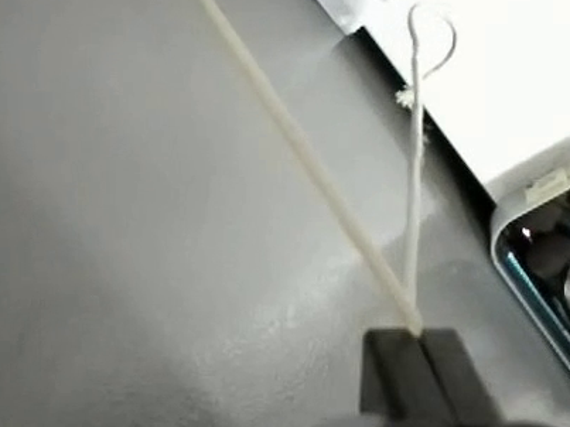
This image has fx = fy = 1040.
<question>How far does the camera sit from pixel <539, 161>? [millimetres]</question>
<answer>778 millimetres.</answer>
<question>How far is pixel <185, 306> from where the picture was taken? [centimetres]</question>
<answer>35.7 centimetres.</answer>
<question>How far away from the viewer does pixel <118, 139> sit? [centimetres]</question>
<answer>38.0 centimetres.</answer>
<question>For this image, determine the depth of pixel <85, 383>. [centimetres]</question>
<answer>28.6 centimetres.</answer>
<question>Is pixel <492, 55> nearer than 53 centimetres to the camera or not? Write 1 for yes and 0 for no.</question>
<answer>0</answer>
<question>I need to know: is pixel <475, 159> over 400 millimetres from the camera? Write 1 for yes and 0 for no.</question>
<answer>1</answer>
